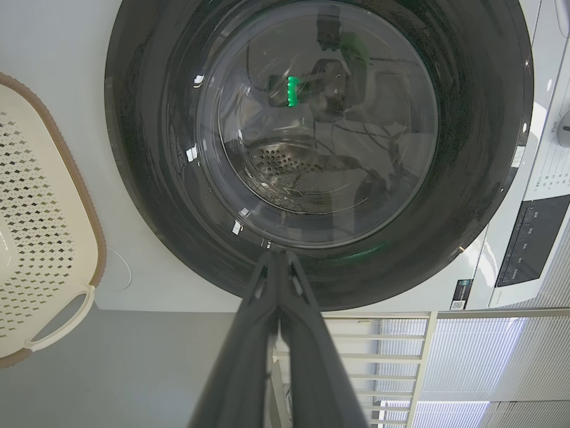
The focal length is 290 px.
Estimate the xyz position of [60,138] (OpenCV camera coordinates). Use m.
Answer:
(-0.285, -0.096, 0.353)

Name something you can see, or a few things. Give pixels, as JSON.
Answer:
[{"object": "fragile glass bowl", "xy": [316, 119]}]

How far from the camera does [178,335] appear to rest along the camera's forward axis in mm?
863

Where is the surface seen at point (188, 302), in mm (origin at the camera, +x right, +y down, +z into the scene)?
(-166, 152, 494)

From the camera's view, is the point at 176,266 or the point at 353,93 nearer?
the point at 353,93

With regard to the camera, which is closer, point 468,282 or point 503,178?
point 503,178

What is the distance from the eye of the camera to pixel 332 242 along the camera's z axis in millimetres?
389

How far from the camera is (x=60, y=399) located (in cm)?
46.4

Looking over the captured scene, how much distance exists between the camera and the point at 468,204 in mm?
316

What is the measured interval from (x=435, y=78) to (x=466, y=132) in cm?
6.5

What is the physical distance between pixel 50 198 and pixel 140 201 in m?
0.14

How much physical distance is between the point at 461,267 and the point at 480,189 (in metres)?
0.13

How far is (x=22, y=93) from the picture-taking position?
30.1cm

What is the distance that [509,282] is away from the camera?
395 millimetres

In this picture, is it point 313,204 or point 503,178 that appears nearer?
point 503,178

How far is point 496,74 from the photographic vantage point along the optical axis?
0.845 feet

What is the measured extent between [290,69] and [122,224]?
328 mm

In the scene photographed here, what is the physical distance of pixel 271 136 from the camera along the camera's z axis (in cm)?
37.2
